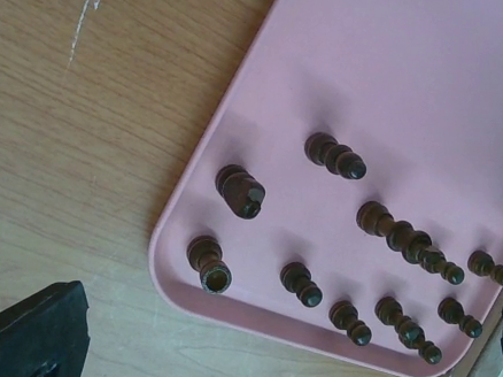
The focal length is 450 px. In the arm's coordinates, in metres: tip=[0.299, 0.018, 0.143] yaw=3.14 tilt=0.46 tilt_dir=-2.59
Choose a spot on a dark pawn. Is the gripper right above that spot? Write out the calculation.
Dark pawn: at (244, 194)
Going straight down, the gripper lands at: (194, 178)
Error right in the image ≈ 0.017 m
Error up in the image ≈ -0.004 m
Image right, in the arm's axes = (cos(yaw), sin(yaw)) = (cos(3.14), sin(3.14)) = (-1.000, 0.002)
Image up, in the arm's axes = (-sin(yaw), cos(yaw)) = (-0.002, -1.000)
Move = error right · image right + error up · image up = 0.017 · (-1.000, 0.002) + (-0.004) · (-0.002, -1.000) = (-0.017, 0.004) m
Goal = tip + move = (0.299, 0.018) + (-0.017, 0.004) = (0.282, 0.022) m
Length of the move = √((-0.017)² + 0.004²) = 0.017 m
Lined up (within 0.02 m)? 0.017 < 0.02, so yes
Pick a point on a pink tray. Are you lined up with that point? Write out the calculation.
Pink tray: at (450, 28)
Going straight down, the gripper lands at: (194, 178)
Error right in the image ≈ 0.147 m
Error up in the image ≈ 0.068 m
Image right, in the arm's axes = (cos(yaw), sin(yaw)) = (cos(3.14), sin(3.14)) = (-1.000, 0.002)
Image up, in the arm's axes = (-sin(yaw), cos(yaw)) = (-0.002, -1.000)
Move = error right · image right + error up · image up = 0.147 · (-1.000, 0.002) + 0.068 · (-0.002, -1.000) = (-0.147, -0.068) m
Goal = tip + move = (0.299, 0.018) + (-0.147, -0.068) = (0.152, -0.050) m
Length of the move = √((-0.147)² + (-0.068)²) = 0.162 m
Lined up (within 0.02 m)? 0.162 ≥ 0.02, so no
